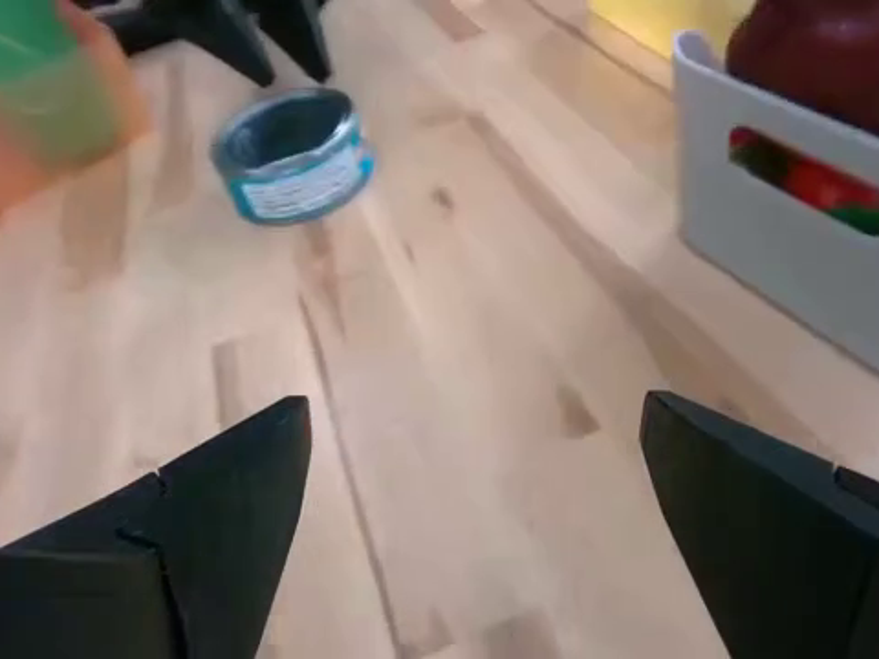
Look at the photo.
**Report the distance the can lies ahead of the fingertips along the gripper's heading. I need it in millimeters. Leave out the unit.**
223

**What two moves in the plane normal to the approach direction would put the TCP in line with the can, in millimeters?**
left by 84 / up by 29

